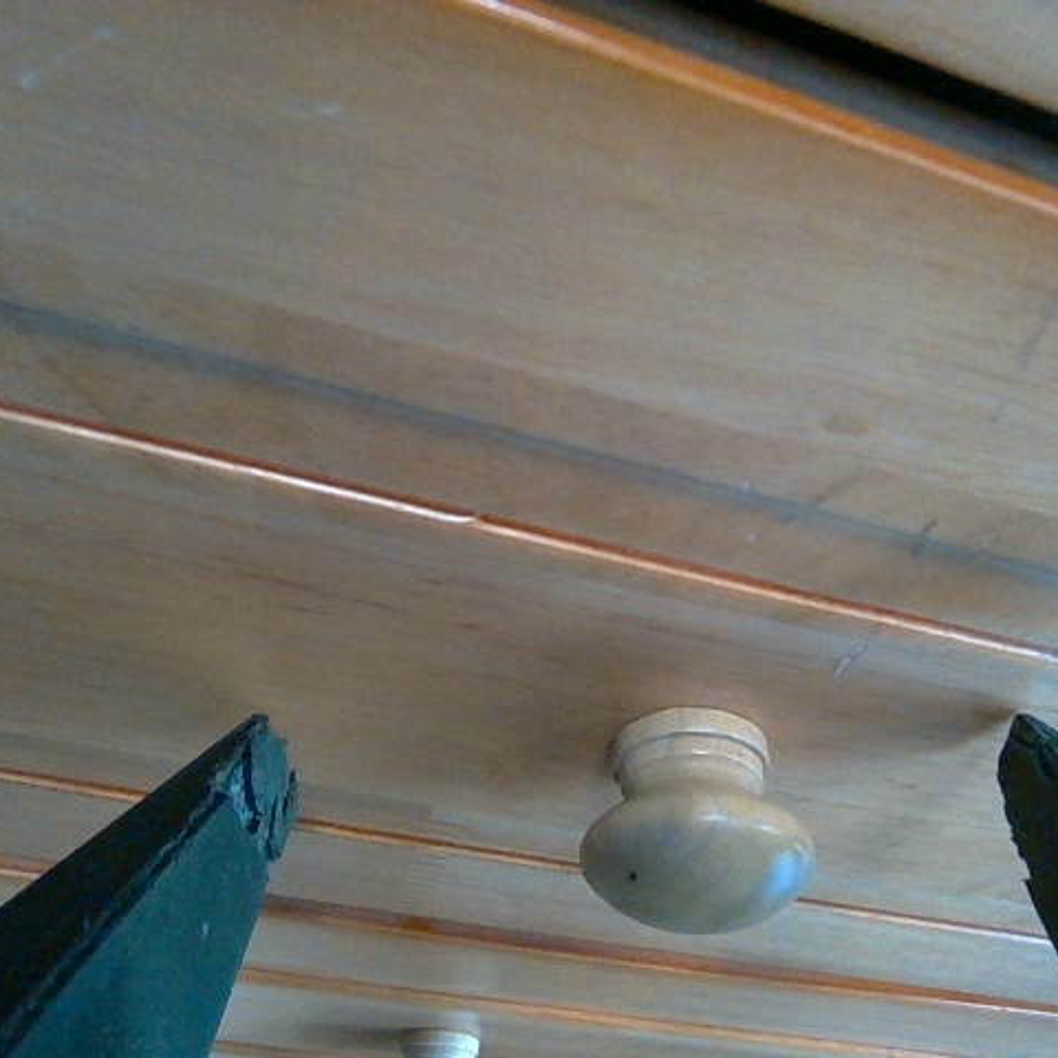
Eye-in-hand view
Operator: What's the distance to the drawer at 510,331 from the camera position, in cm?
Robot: 6.3
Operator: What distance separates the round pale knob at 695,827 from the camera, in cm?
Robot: 8.8
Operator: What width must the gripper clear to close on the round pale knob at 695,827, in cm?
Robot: 2.1
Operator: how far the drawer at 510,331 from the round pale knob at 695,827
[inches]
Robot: 2.1
